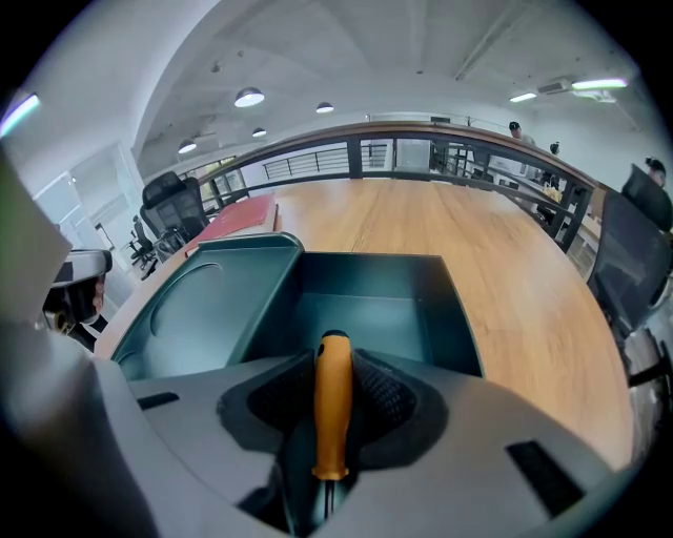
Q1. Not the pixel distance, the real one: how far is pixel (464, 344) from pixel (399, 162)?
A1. 569.7 centimeters.

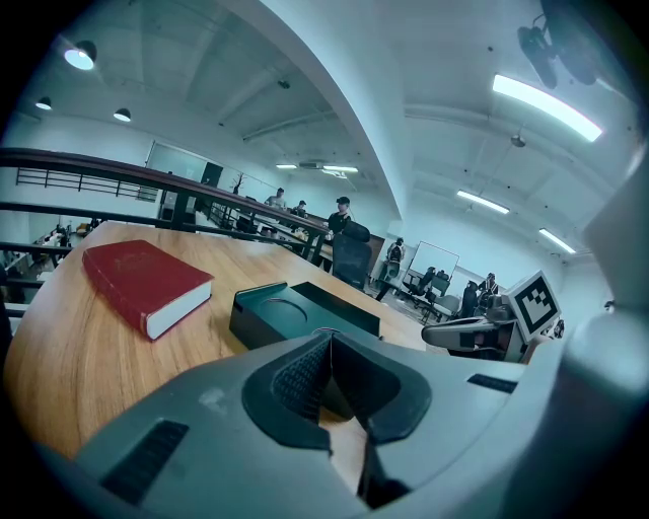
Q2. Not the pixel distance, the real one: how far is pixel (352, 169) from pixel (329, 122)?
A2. 158.4 centimeters.

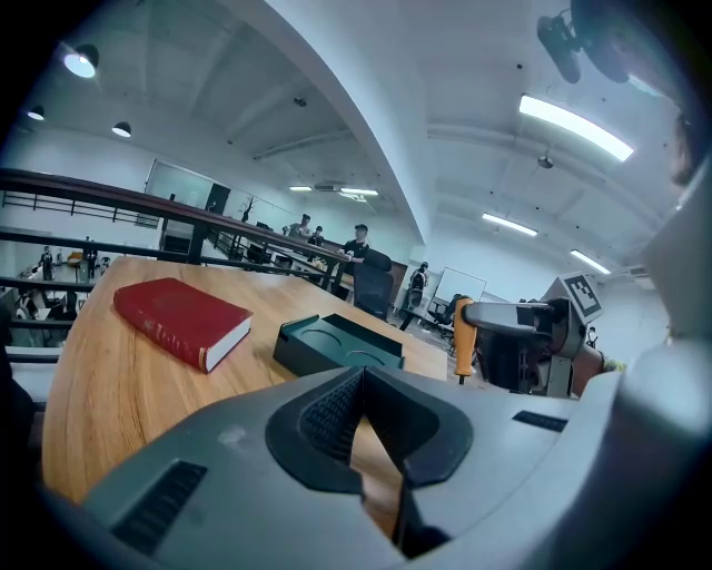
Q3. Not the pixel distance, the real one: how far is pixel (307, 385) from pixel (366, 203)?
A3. 536.5 centimeters.

